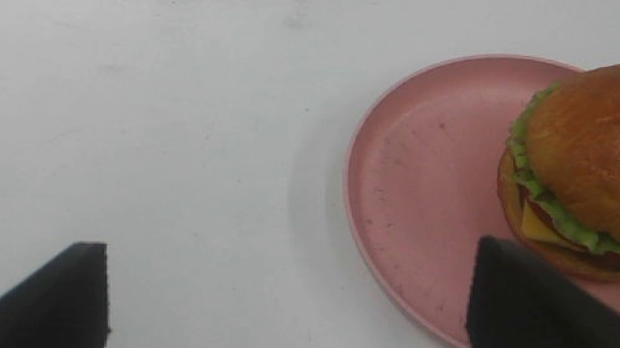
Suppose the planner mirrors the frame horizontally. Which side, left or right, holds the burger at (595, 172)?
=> Left.
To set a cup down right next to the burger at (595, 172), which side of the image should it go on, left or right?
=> Right.
